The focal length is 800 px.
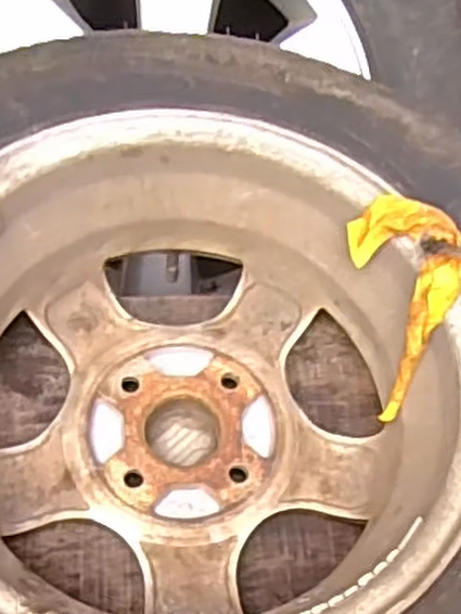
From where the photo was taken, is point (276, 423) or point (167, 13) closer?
point (276, 423)

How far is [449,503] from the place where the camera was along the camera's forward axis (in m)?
0.427

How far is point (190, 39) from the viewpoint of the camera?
22.35 inches

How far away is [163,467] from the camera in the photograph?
0.532m

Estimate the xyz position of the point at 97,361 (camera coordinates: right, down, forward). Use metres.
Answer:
(-0.096, 0.040, 0.574)

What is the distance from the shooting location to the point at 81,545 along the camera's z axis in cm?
53.7

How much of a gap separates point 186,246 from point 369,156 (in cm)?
15.4

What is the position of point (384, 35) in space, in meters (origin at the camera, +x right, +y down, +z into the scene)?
(0.135, -0.234, 0.724)

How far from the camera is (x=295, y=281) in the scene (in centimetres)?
60.5

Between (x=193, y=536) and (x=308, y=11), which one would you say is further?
(x=308, y=11)

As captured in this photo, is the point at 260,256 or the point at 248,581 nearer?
the point at 248,581

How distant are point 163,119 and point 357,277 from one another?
16.8cm

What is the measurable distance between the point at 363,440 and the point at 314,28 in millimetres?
377

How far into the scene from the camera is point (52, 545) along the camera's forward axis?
533 mm

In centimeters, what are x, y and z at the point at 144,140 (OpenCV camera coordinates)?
(-5.6, -10.8, 54.4)

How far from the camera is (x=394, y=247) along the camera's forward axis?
532 millimetres

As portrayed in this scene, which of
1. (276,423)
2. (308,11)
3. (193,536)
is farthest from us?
(308,11)

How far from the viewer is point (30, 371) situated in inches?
23.69

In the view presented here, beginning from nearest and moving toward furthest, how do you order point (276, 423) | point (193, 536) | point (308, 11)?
point (193, 536) < point (276, 423) < point (308, 11)

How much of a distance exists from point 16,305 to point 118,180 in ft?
0.364

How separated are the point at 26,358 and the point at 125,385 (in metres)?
0.091

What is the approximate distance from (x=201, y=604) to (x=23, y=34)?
521 mm

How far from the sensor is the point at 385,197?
0.527 metres
